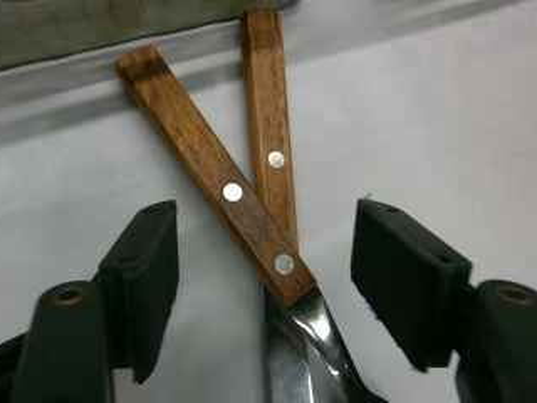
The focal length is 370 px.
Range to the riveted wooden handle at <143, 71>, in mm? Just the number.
122

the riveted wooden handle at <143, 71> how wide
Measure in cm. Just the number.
1.3

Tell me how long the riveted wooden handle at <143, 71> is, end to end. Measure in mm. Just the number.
98

